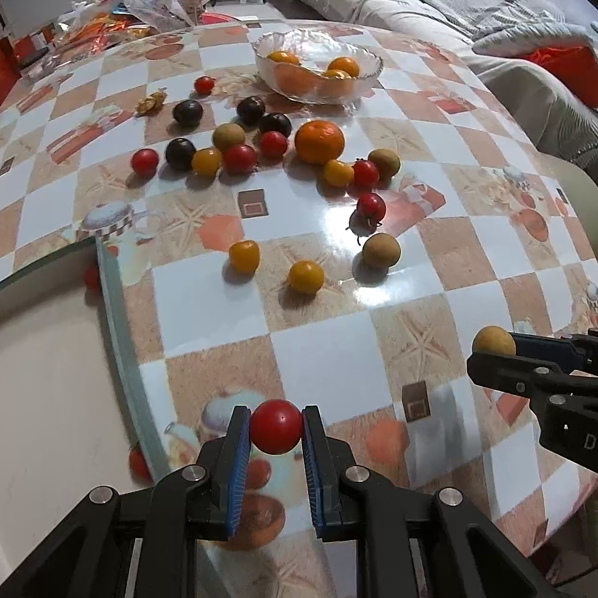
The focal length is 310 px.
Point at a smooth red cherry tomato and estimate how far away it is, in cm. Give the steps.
Position in the image: (276, 424)
Opposite edges: (275, 399), (275, 454)
Span in the image = 454 - 399 = 55 px
Actual span ≈ 2.1 cm
Depth = focal length * actual span / span in the image = 310 * 2.1 / 55 = 11.8 cm
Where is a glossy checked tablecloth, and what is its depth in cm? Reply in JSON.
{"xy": [199, 295], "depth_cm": 19.0}
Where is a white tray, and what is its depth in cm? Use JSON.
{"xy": [25, 419], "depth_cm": 15.8}
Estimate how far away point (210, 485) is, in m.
0.076
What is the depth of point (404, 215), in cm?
21.4
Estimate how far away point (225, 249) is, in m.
0.198
